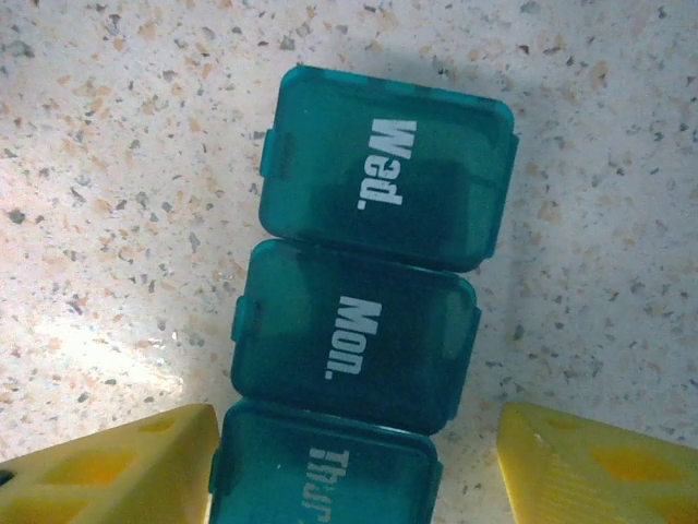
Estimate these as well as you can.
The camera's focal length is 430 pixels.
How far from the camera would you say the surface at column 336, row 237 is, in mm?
73
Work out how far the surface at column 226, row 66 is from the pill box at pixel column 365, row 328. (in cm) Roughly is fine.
6
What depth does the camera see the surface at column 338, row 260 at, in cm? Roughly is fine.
7
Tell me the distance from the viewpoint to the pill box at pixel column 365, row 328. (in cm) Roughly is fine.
7
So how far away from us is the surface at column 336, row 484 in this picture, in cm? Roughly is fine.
8
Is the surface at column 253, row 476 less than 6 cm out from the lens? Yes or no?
No.
